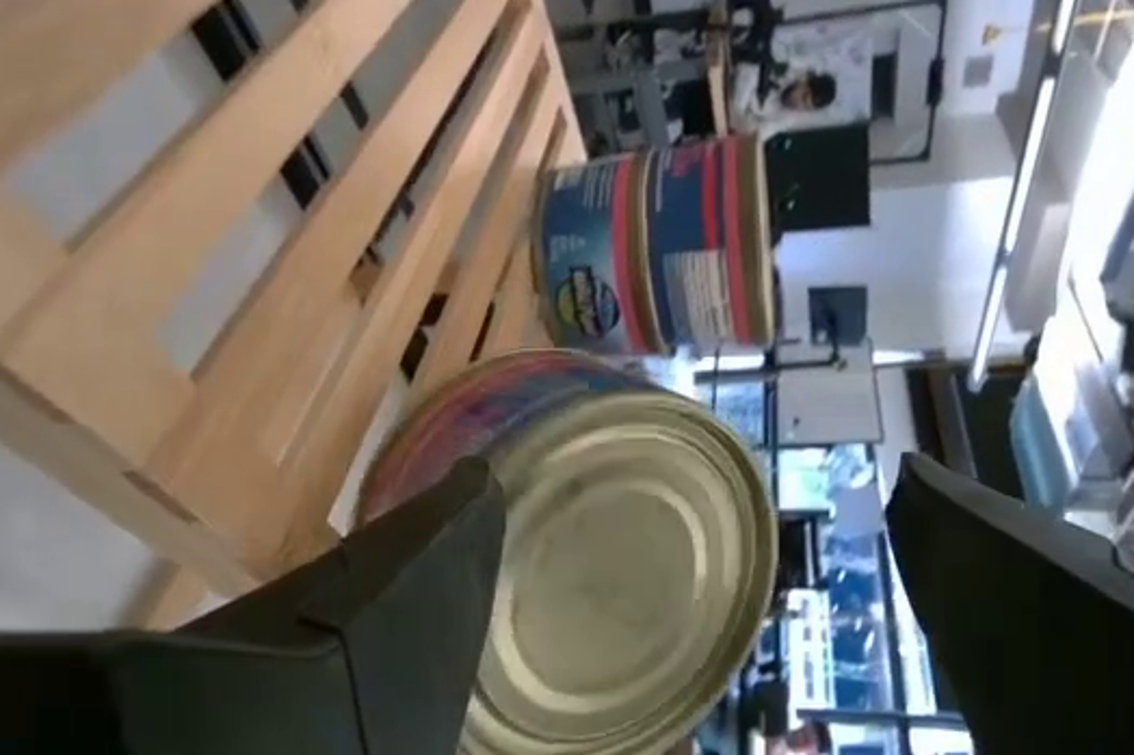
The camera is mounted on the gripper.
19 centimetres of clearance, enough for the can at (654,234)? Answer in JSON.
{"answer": true}
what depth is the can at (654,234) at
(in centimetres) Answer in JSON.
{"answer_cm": 24.7}
